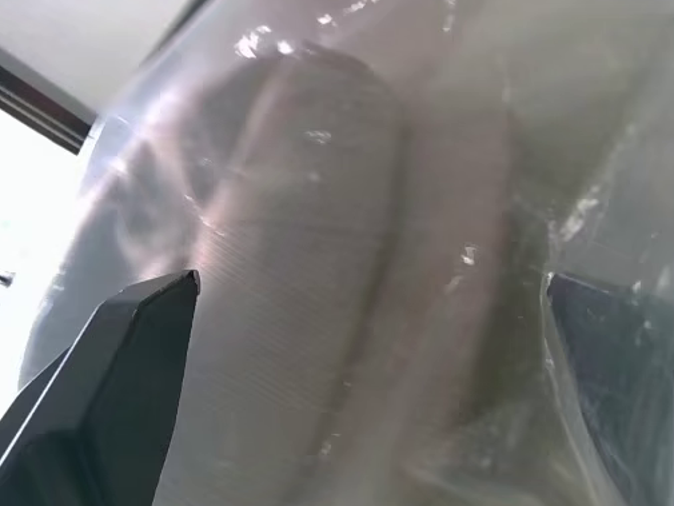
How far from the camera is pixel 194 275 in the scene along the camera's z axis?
0.326 feet

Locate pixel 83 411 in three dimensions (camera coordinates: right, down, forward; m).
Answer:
(-0.032, 0.020, 0.066)

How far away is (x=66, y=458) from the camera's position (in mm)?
65

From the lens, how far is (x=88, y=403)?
2.63 inches

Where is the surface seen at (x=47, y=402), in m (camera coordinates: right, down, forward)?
(-0.038, 0.019, 0.067)

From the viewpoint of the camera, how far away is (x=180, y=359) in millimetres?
96

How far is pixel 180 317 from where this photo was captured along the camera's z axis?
97 mm

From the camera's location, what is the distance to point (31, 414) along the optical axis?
66mm

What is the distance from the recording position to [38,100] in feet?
2.004

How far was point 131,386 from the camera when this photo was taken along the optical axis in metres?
0.076

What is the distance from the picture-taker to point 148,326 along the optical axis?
8.3 cm
